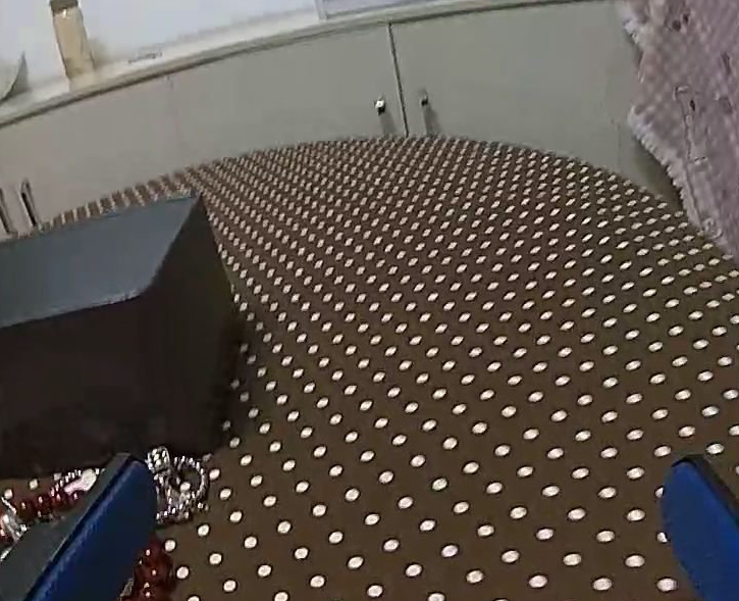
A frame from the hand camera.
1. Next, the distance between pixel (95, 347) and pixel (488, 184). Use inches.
10.4 in
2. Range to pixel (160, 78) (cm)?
97.3 cm
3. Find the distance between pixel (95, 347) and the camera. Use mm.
193 mm
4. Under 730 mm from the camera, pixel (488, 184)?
yes
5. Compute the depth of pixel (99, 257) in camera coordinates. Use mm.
225 mm
